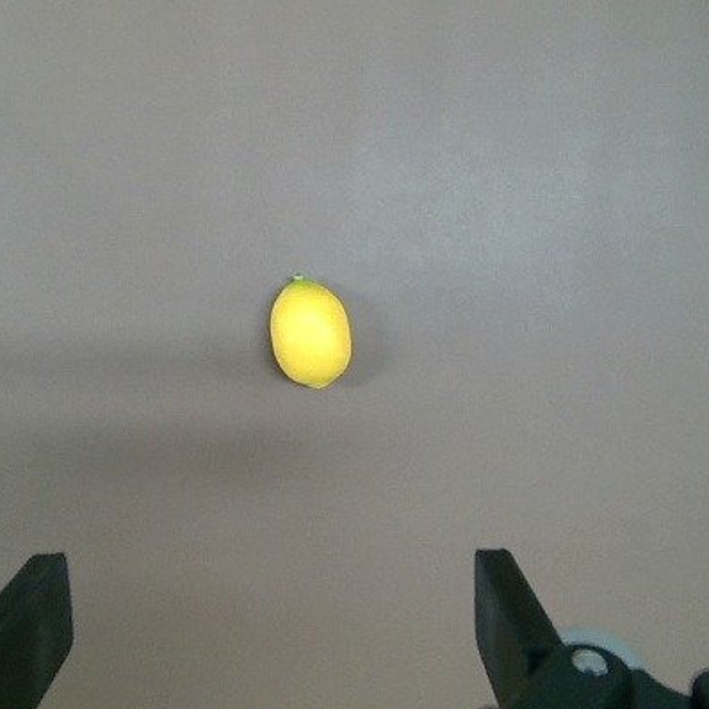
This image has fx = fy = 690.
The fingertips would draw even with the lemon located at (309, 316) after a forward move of 37 cm.
